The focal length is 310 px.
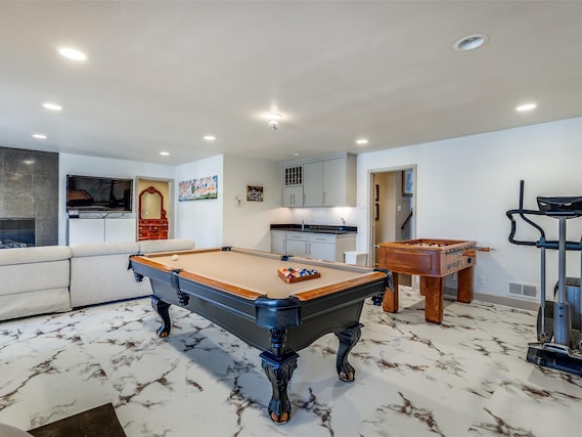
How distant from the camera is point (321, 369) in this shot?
2399 millimetres

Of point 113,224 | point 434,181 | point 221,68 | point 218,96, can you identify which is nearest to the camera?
point 221,68

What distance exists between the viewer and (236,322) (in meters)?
2.01

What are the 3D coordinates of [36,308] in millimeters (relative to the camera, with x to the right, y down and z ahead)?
(-2823, 996, 3377)

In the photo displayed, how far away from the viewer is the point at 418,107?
10.6 feet

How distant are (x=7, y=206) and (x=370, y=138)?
6263 millimetres

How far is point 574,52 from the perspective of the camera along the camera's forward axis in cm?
216

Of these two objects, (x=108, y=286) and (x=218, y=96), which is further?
(x=108, y=286)

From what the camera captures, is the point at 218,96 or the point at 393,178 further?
the point at 393,178

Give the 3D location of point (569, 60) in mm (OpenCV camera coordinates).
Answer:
(1969, -1117, 2270)

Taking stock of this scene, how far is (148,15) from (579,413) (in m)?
3.44

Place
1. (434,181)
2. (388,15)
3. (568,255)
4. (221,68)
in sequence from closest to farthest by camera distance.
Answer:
(388,15), (221,68), (568,255), (434,181)

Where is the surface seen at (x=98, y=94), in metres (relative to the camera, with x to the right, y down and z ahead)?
(-1.80, -1.16, 2.87)

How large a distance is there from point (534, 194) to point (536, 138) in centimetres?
69

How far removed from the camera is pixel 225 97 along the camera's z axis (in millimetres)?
2944

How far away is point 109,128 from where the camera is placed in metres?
4.04

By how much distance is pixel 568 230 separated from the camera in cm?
372

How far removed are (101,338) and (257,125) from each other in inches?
112

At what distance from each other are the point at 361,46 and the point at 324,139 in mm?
2618

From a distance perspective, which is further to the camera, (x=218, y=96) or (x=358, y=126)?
(x=358, y=126)

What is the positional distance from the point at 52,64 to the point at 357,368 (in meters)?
3.25

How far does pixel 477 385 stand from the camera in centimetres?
224

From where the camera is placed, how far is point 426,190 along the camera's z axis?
16.2 ft
